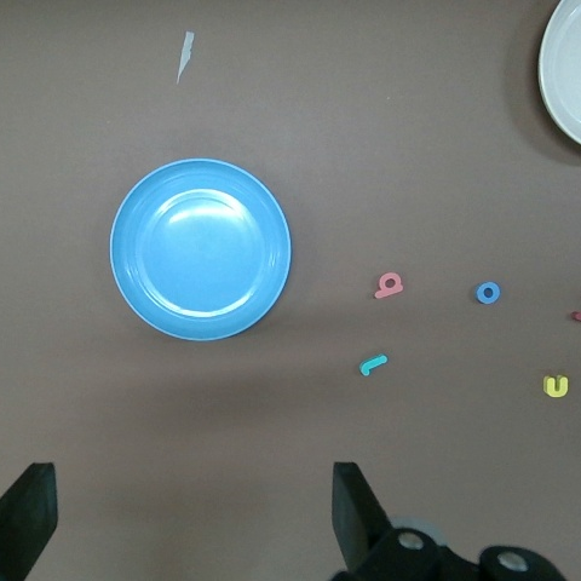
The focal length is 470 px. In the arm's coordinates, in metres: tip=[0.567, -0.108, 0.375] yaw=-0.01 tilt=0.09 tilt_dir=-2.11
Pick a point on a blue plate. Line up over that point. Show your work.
Blue plate: at (200, 248)
Spot straight below the gripper: (232, 294)
Gap right in the picture ≈ -0.036 m
Gap up in the picture ≈ 0.053 m
Picture right, in the arm's axes = (cos(yaw), sin(yaw)) = (cos(-0.01), sin(-0.01)) = (1.000, -0.010)
Picture up, in the arm's axes = (-sin(yaw), cos(yaw)) = (0.010, 1.000)
Move = gap right × picture right + gap up × picture up = -0.036 × (1.000, -0.010) + 0.053 × (0.010, 1.000) = (-0.035, 0.053) m
New position = tip + move = (0.567, -0.108) + (-0.035, 0.053) = (0.532, -0.055) m
Distance to move = √((-0.035)² + 0.053²) = 0.064 m
Lined up before moving (within 0.02 m)? 0.064 ≥ 0.02, so no
